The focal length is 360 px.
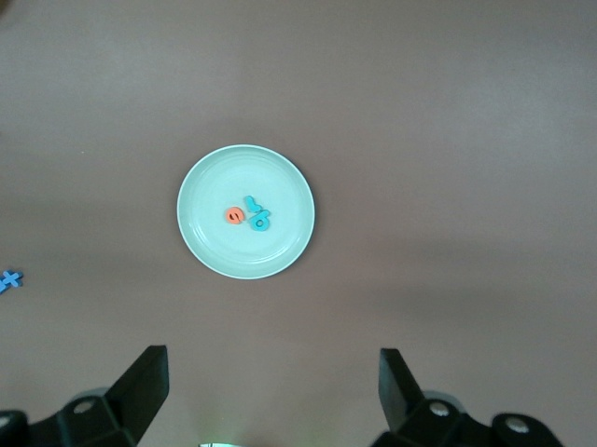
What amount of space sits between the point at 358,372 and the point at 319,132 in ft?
1.29

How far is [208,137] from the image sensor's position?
0.52 m

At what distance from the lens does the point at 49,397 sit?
0.62m

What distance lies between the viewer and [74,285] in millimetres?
577

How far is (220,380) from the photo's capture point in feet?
2.00

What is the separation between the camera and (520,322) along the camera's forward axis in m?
0.58

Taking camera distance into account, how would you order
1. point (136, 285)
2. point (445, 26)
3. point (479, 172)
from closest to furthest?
point (445, 26), point (479, 172), point (136, 285)

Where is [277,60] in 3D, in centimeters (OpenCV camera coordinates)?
(-3.2, -22.7, 49.7)

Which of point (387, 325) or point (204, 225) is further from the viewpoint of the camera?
point (387, 325)

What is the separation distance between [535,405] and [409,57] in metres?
0.60

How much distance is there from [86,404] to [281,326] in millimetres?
492

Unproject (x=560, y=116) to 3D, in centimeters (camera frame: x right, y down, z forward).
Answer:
(36.8, -15.4, 50.7)

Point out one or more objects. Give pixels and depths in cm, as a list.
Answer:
- green plate (210, 186): 52.8 cm

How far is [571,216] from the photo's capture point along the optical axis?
1.765ft

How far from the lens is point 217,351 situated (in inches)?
23.56

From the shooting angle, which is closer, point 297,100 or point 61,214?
point 297,100

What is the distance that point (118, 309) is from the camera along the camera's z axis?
0.58 meters

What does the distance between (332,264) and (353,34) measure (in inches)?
12.94
